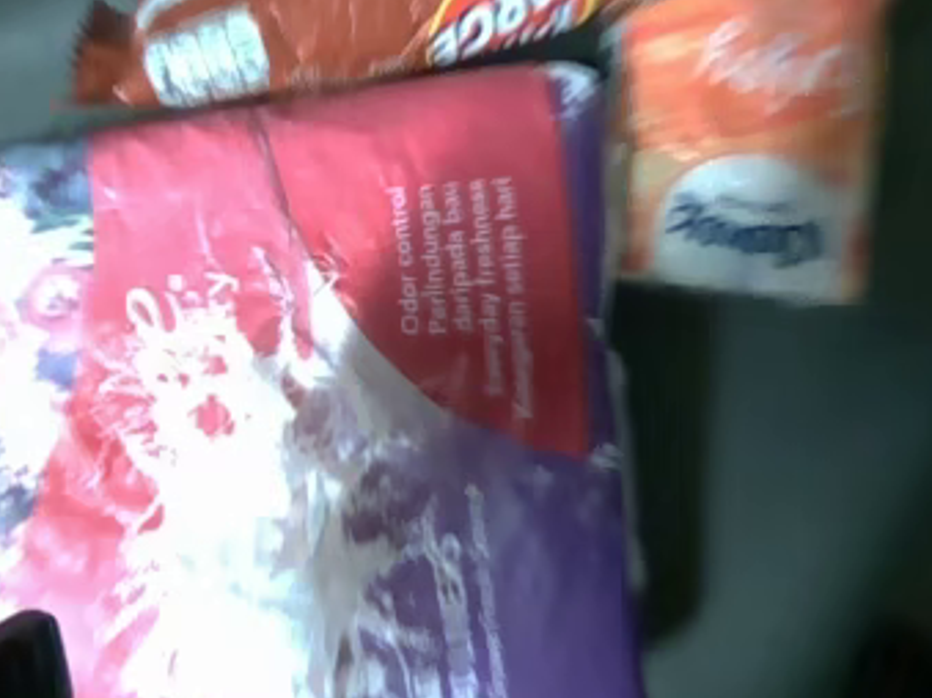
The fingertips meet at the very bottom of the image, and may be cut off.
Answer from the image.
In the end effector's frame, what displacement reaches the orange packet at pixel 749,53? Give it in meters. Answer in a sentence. It's 0.053 meters right, 0.050 meters up and 0.095 meters forward.
